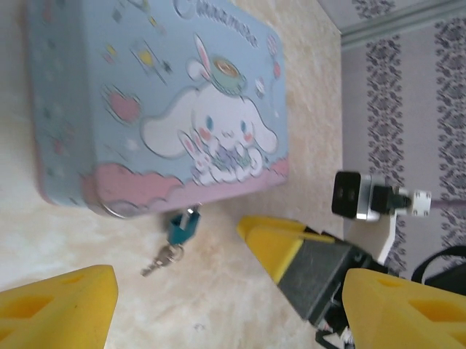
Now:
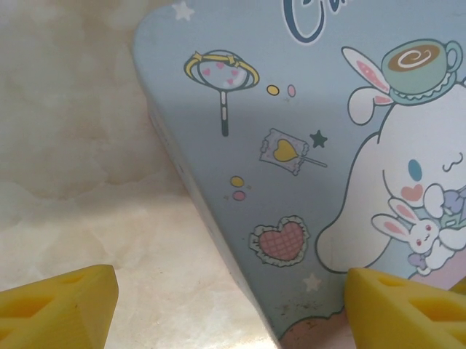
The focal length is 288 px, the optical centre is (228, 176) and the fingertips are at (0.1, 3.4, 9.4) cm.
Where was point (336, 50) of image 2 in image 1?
[191, 31]
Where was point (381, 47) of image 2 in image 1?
[213, 50]
